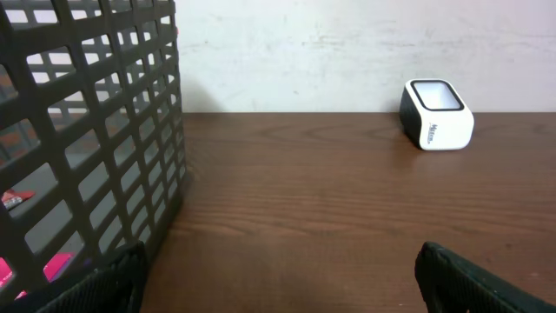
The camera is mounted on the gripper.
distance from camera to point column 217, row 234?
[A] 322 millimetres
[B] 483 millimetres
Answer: A
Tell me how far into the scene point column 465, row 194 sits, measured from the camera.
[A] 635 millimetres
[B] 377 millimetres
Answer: B
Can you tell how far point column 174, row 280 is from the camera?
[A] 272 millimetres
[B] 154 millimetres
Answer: A
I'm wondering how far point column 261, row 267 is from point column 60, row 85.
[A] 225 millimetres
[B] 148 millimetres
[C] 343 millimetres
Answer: A
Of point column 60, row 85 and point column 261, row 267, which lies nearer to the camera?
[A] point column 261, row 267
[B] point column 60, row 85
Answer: B
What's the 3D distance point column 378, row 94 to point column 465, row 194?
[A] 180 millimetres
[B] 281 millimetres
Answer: B
